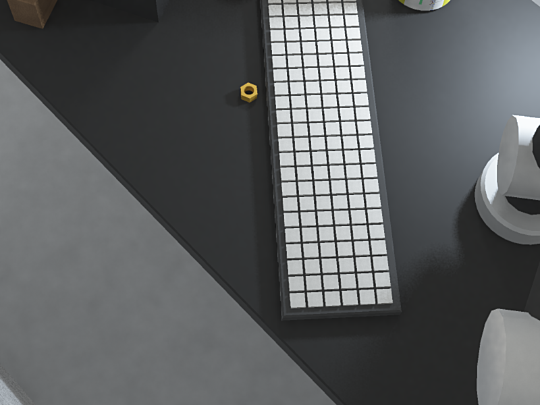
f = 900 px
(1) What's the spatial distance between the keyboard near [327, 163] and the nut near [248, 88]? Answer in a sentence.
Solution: From the keyboard near [327, 163] to the nut near [248, 88] it is 139 mm.
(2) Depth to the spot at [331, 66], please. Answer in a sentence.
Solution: The camera is separated from the spot at [331, 66] by 1099 mm.
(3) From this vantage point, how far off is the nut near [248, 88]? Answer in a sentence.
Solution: The distance between the lens and the nut near [248, 88] is 1093 mm.
